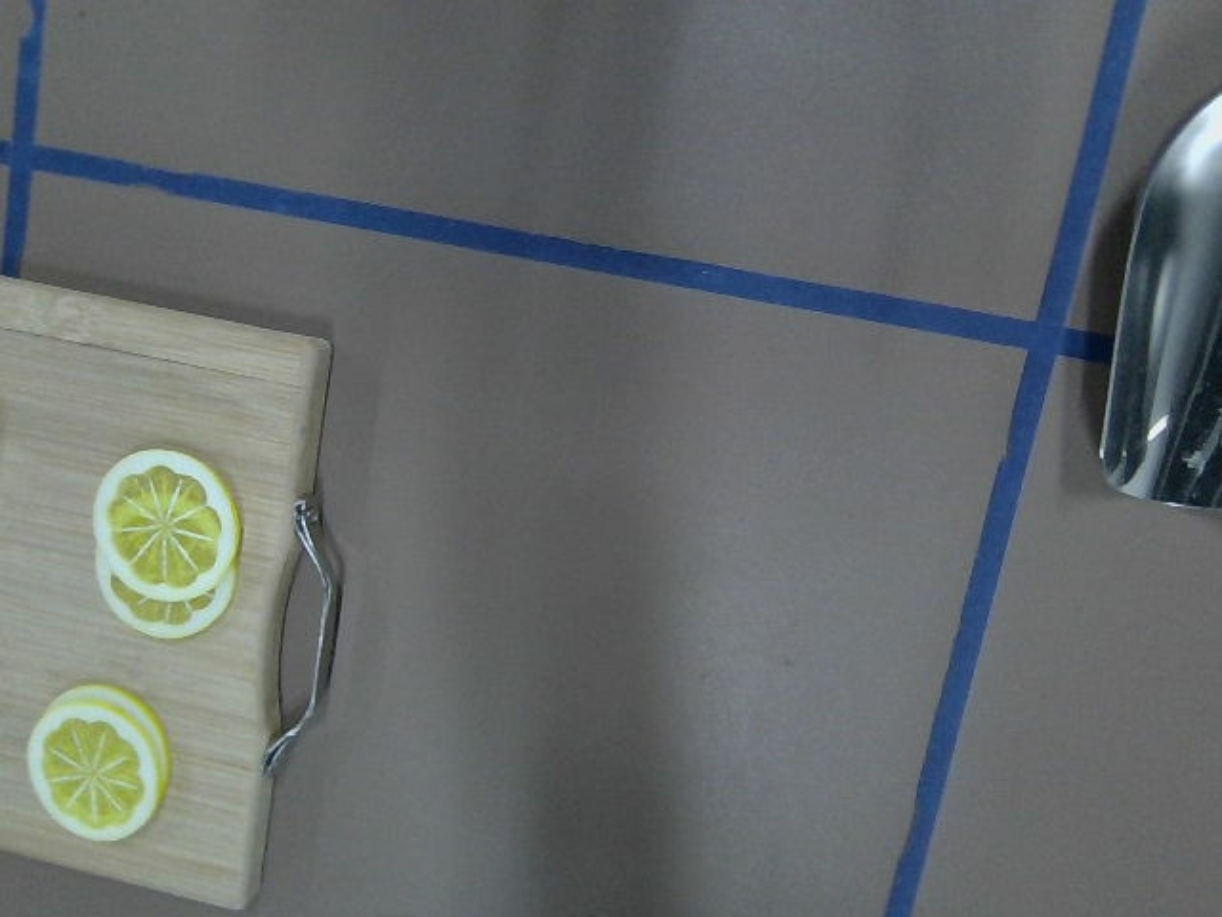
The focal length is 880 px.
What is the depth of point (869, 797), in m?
0.343
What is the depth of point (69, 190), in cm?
34.9
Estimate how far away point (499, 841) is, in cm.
36.5
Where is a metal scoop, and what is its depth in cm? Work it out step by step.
Position in the image: (1159, 449)
Opposite edges: (1160, 153), (1160, 501)
Apparent span = 501 - 153 = 348 px
True span ≈ 11.7 cm
Depth = focal length * true span / apparent span = 880 * 11.7 / 348 = 29.6 cm
